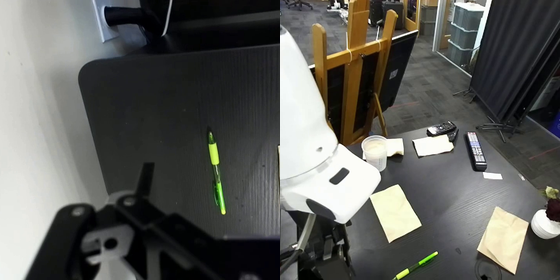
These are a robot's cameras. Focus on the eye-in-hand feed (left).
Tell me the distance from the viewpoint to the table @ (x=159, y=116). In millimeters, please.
385 millimeters.

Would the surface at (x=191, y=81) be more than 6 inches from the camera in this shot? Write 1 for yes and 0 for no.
1

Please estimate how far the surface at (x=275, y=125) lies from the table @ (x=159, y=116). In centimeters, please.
15.4 centimeters.

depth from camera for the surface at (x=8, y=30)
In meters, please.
0.423 meters.

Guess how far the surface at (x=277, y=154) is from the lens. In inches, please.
14.7 inches.

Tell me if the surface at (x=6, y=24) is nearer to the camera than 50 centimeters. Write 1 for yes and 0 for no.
1

